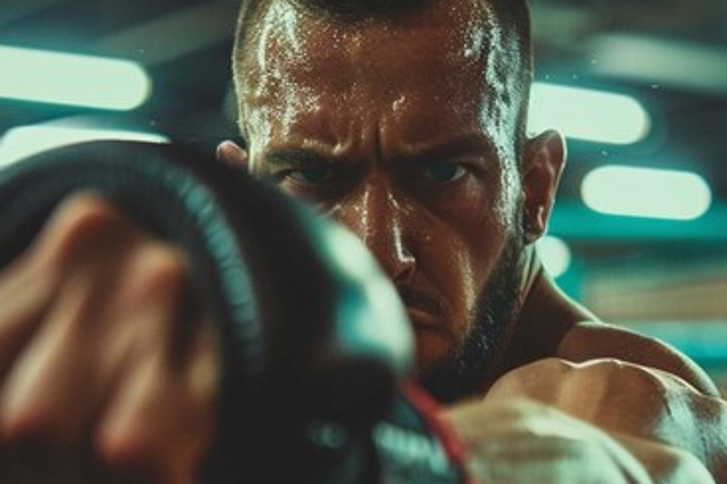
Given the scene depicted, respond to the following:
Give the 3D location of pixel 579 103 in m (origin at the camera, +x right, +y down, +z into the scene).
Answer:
(1.25, -0.80, 7.62)

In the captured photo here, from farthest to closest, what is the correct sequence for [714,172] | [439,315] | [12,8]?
[714,172], [12,8], [439,315]

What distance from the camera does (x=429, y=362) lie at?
1506 millimetres

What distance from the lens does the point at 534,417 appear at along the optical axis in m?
0.97

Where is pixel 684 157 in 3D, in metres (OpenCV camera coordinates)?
(2.97, -0.79, 12.19)

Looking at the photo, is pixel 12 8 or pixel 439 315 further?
pixel 12 8

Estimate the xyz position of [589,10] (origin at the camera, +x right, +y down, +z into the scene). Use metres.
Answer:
(1.30, -1.33, 7.59)

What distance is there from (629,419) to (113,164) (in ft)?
2.15

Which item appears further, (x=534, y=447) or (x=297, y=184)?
(x=297, y=184)

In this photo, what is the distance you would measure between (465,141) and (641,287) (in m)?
10.5

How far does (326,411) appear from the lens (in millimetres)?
654

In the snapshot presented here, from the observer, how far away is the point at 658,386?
1.27m

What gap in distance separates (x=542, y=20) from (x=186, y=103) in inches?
147

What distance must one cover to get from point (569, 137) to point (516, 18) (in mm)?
6497

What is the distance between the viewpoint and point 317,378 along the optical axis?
2.11 ft

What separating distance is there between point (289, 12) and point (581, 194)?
9506mm

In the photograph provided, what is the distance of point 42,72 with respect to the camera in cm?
665

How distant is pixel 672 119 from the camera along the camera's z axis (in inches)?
449

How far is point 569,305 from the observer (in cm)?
171

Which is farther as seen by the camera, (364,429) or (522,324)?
(522,324)

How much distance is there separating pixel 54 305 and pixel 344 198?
0.88 meters

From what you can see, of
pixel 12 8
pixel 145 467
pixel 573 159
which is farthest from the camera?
pixel 573 159

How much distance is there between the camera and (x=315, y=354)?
2.10 ft
